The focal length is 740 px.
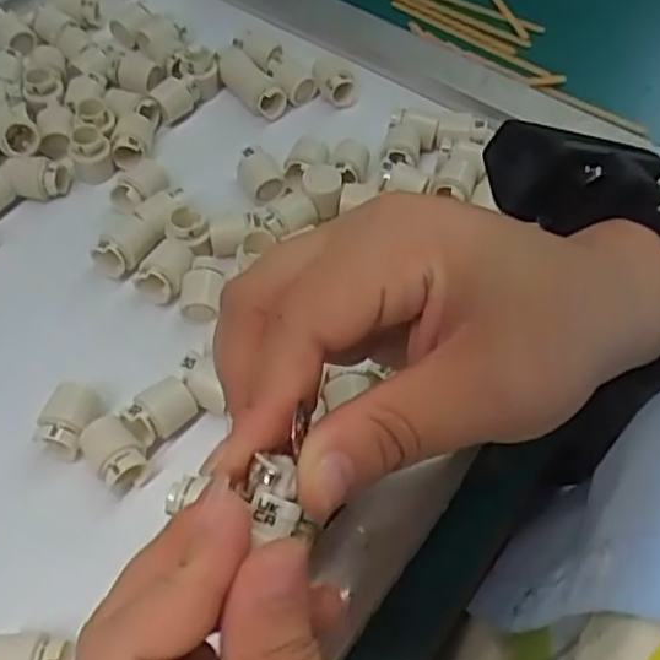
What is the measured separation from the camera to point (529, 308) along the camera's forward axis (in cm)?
18.4

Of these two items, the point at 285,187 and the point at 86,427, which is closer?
the point at 86,427

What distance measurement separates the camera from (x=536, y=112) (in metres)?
0.423

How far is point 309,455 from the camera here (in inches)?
6.71

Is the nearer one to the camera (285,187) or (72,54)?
(285,187)

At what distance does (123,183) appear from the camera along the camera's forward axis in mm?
375

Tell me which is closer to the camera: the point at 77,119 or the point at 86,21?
the point at 77,119

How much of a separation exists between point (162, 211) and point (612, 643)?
0.271 m

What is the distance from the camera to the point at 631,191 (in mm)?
246

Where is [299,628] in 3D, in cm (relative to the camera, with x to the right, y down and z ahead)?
(-0.6, 6.3, 15.7)

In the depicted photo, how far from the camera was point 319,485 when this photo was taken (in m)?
0.169

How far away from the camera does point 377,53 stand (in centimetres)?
44.7

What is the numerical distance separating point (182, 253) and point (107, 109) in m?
0.109

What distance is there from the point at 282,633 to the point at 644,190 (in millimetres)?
183

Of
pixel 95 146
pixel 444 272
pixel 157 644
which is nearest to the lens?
pixel 157 644

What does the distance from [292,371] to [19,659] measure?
0.160 metres

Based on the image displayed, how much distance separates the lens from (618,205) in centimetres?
24.6

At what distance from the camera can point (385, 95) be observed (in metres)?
0.446

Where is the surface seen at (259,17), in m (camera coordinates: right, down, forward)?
(-0.045, -0.201, 0.478)

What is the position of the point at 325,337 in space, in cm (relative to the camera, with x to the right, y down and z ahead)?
(-0.1, 0.2, 17.3)

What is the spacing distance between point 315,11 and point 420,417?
0.364 metres

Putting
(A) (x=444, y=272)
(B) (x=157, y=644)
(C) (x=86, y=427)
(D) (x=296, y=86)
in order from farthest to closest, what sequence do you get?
(D) (x=296, y=86)
(C) (x=86, y=427)
(A) (x=444, y=272)
(B) (x=157, y=644)

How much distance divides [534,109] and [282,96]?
0.472ft
